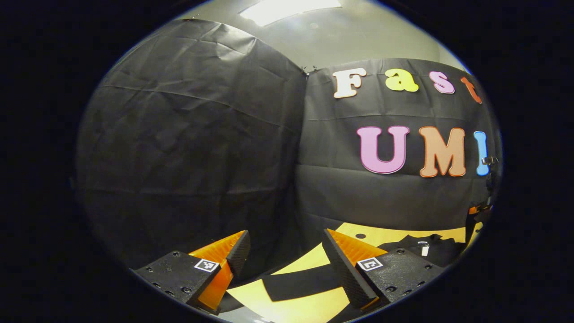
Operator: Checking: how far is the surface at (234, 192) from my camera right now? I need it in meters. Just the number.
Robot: 0.509
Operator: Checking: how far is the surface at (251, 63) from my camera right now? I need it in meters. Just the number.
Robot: 0.559
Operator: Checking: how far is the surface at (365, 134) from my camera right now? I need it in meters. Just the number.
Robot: 0.725
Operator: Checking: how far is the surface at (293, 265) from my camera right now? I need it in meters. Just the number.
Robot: 0.334
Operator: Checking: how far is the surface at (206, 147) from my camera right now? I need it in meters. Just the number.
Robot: 0.421
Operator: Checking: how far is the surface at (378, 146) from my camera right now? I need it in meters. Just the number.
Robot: 0.670
